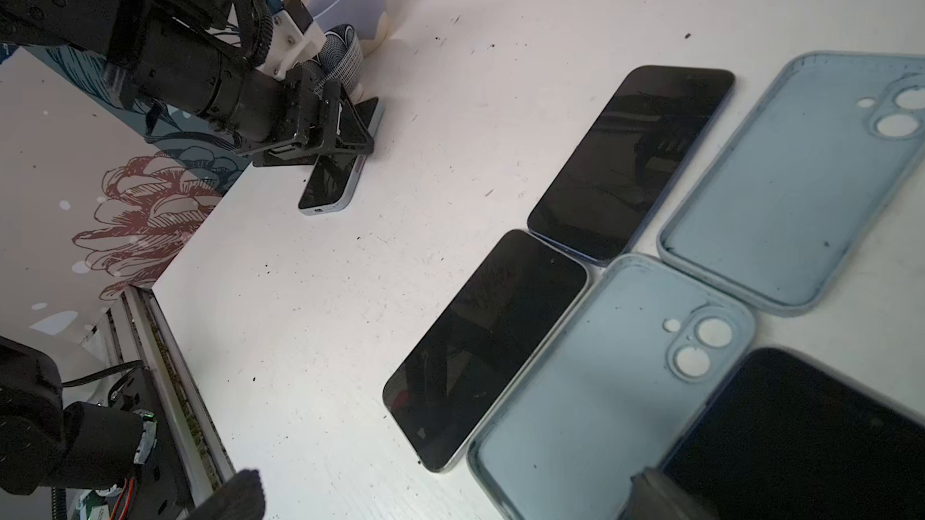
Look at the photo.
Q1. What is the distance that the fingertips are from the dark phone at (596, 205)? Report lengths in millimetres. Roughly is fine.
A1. 203

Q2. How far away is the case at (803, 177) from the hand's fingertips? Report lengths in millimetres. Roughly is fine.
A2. 237

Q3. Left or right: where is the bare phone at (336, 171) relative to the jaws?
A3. left

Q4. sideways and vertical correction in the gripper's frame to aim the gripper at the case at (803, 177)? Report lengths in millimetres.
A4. right: 191, then up: 40

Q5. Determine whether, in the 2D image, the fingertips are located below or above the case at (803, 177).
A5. below

